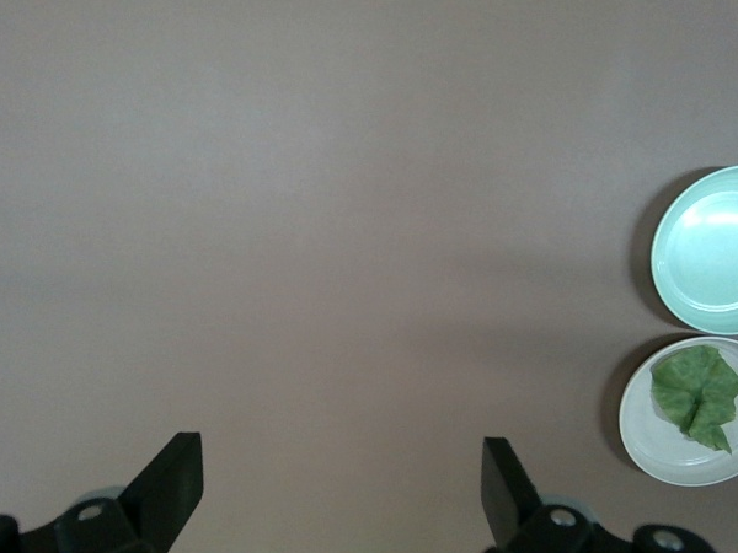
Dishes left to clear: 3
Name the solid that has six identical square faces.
A cube.
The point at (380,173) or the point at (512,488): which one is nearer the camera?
the point at (512,488)
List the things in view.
A turquoise dish, a white dish, a green leaf and two black gripper fingers on a plain surface.
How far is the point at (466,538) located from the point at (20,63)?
81.6 cm
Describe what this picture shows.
Two round dishes, one pale turquoise and empty and one white holding a green leaf, sit at the right of a plain greyish-beige surface, with two black gripper fingers at the bottom.
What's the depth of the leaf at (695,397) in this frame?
58.3 cm
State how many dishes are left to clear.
There are 3 dishes left to clear.
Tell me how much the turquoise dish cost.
Can't tell from the photo.
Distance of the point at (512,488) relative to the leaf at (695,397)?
60.3 cm
